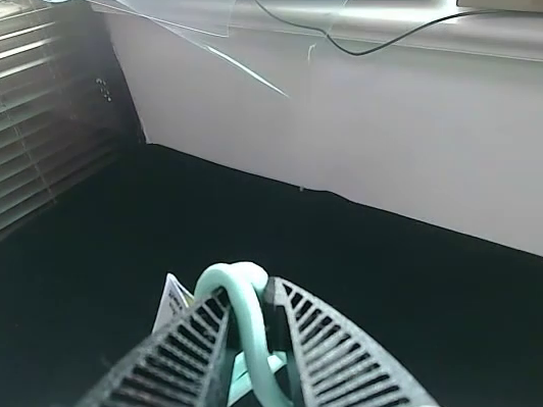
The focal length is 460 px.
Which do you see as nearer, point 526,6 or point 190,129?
point 526,6

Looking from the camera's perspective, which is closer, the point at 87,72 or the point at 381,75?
the point at 381,75

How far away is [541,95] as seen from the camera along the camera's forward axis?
15.26 inches

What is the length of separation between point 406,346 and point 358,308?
0.062m

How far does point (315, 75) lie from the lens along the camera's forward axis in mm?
481

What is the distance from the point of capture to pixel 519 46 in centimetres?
36.7

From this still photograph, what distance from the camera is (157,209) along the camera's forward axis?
629 mm

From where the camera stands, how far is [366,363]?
0.095 m

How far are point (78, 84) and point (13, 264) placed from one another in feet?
0.850

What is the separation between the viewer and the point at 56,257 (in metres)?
0.588

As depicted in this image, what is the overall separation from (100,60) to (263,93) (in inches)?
10.14

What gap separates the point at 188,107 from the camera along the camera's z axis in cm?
61.9

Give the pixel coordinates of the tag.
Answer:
[174,297]

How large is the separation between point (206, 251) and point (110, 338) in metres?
0.148

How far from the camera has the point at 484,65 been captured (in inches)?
15.50

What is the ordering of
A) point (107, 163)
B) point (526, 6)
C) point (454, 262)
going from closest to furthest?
point (526, 6) < point (454, 262) < point (107, 163)

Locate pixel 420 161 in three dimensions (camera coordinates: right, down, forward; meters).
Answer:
(0.158, -0.045, 0.493)

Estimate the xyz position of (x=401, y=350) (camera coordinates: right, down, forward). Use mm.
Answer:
(131, 148, 465)
